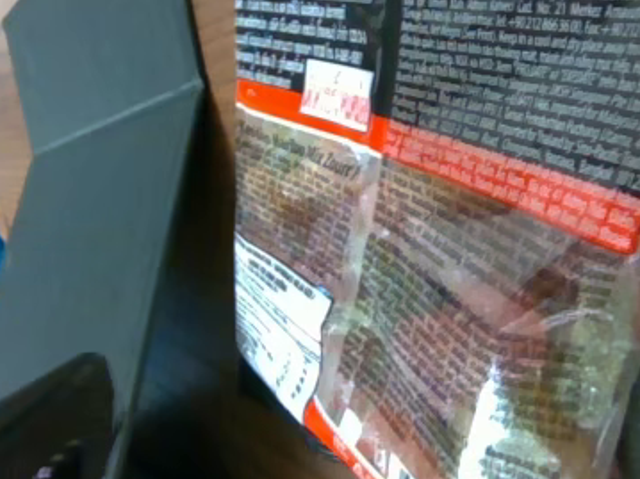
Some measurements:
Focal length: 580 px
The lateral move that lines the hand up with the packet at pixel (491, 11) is 2.1 cm right.
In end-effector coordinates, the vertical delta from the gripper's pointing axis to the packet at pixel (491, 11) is 5.9 cm up.
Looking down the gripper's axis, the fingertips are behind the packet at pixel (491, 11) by 2.0 cm.
